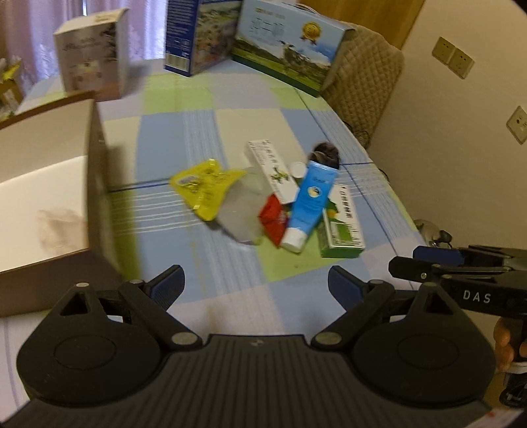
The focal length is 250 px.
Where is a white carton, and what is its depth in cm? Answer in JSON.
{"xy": [91, 54], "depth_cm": 30.5}
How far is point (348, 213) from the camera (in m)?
0.330
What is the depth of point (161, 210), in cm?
30.6
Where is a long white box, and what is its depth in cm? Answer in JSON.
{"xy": [272, 170], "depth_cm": 35.2}
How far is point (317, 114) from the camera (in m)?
0.516
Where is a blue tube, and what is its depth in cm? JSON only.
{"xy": [311, 204], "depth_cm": 32.3}
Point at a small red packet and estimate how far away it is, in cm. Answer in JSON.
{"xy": [273, 219], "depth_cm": 28.5}
